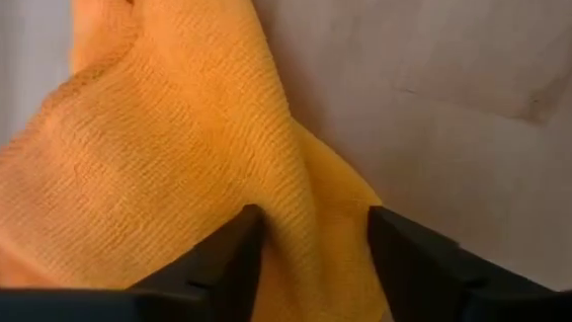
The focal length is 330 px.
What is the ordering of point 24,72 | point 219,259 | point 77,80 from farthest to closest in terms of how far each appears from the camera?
point 24,72, point 77,80, point 219,259

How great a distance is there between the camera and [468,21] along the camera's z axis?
0.338 ft

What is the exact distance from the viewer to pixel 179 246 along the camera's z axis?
4.28 inches

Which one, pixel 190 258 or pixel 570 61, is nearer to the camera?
pixel 190 258

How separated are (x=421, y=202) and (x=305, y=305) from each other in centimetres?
5.3

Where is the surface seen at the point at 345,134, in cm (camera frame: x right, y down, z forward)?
(2.2, -1.0, 12.0)

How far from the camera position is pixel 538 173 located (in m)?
0.102

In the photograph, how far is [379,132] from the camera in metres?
0.116

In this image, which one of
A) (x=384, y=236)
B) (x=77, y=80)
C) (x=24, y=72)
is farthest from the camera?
(x=24, y=72)

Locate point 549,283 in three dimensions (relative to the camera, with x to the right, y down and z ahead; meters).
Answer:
(0.086, 0.040, 0.104)

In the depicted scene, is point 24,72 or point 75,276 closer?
point 75,276

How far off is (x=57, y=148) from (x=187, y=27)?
0.061 meters

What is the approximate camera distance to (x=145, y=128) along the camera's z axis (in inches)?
4.44

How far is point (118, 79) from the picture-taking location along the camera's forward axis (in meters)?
0.115

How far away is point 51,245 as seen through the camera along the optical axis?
110mm

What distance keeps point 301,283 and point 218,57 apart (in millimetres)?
77

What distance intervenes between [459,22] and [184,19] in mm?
88

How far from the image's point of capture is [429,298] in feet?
0.230

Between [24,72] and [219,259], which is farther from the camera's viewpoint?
[24,72]

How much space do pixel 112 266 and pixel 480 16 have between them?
0.144 meters

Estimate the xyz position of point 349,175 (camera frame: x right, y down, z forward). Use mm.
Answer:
(22, 5, 112)

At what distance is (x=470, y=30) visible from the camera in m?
0.103

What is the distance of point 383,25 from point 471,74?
0.033 m
